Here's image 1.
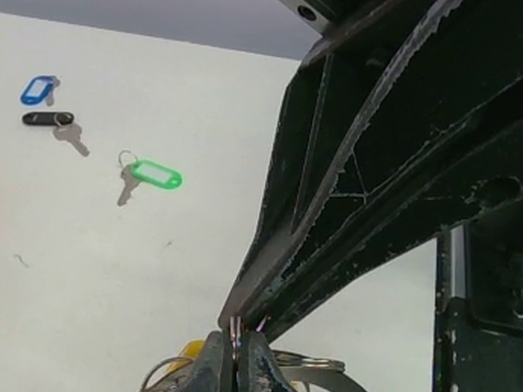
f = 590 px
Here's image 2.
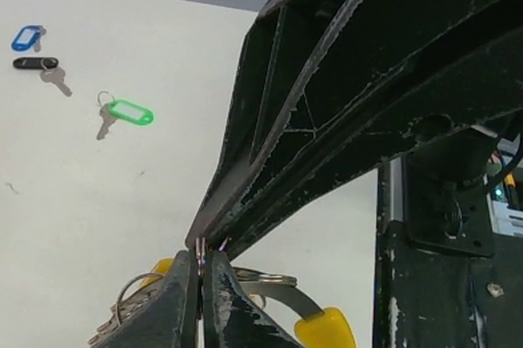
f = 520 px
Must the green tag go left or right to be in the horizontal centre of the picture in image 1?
Right.
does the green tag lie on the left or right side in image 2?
Left.
